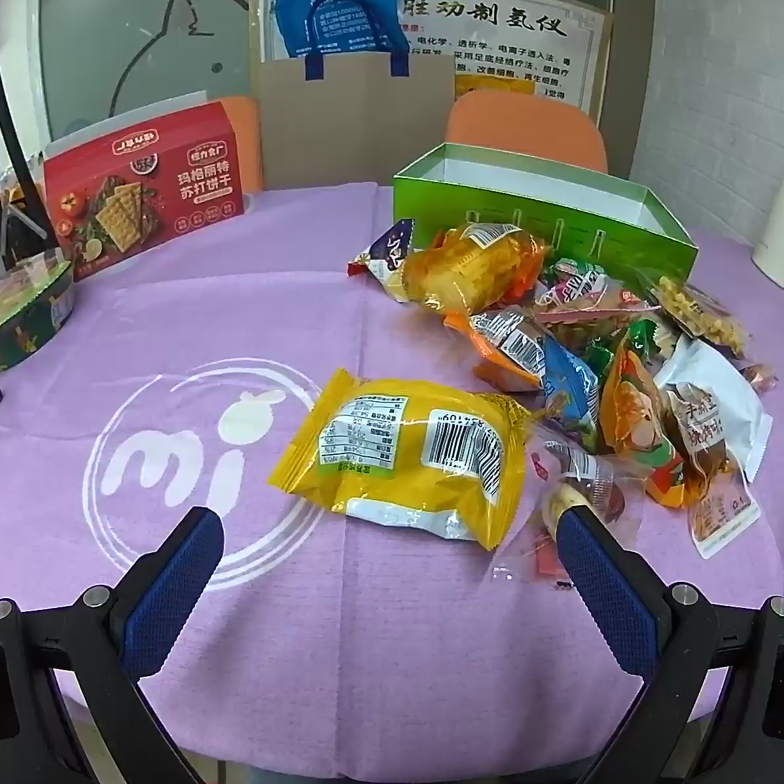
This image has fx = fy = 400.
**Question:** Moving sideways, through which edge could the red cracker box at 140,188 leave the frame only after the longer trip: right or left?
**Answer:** right

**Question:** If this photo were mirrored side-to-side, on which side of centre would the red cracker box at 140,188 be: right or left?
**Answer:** right

